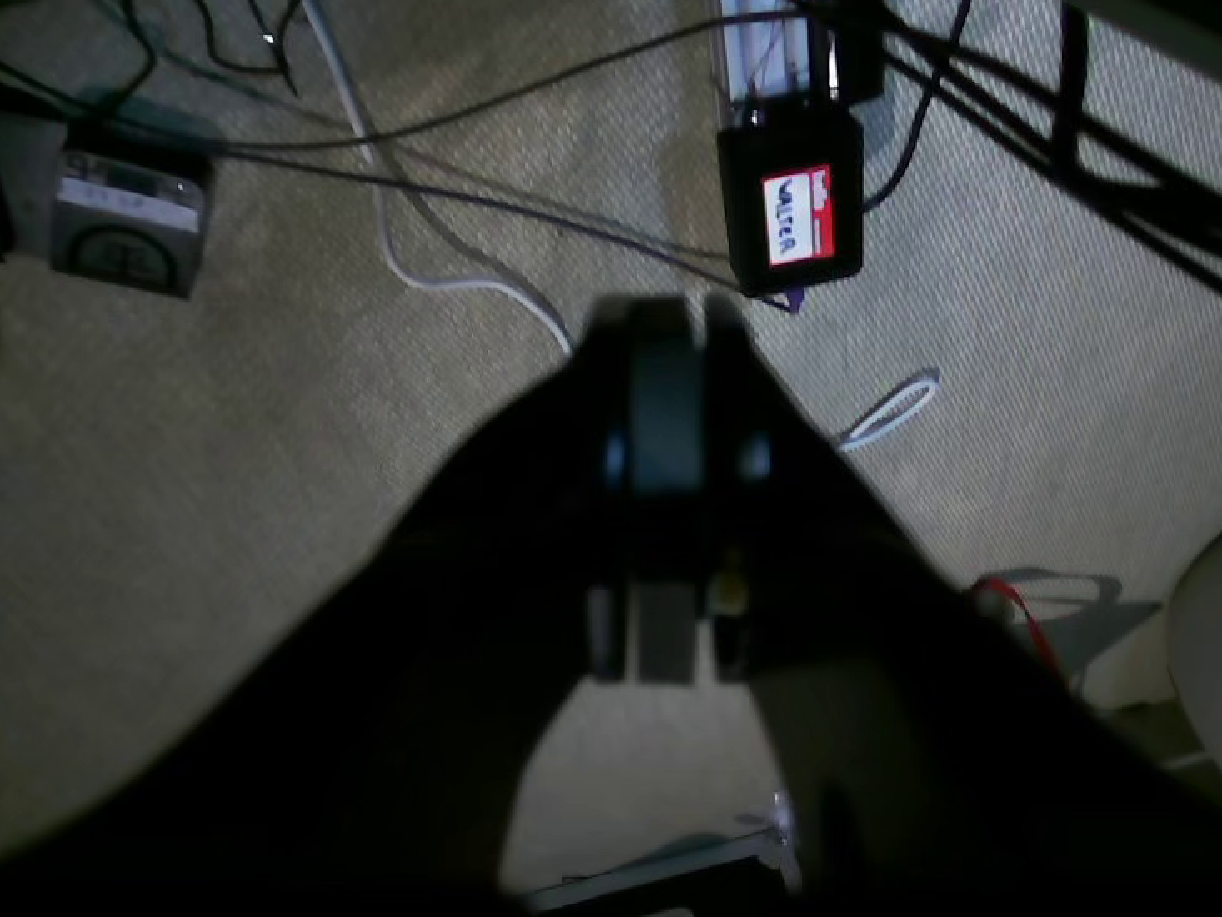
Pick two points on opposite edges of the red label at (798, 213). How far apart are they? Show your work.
Actual size ≈ 6.9 cm
Edge pixels: (796, 170), (802, 263)
Size in pixels = √((802 - 796)² + (263 - 170)²) = 93 px
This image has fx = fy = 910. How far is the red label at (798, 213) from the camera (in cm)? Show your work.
Distance = focal length × actual size / size in pixels = 910 × 6.9 / 93 = 67.5 cm
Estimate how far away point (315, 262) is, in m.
0.639
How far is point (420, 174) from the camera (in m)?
0.636
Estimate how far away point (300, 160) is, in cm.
60.6
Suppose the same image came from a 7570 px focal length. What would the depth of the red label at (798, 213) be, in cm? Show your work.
Distance = focal length × actual size / size in pixels = 7570 × 6.9 / 93 = 561.6 cm
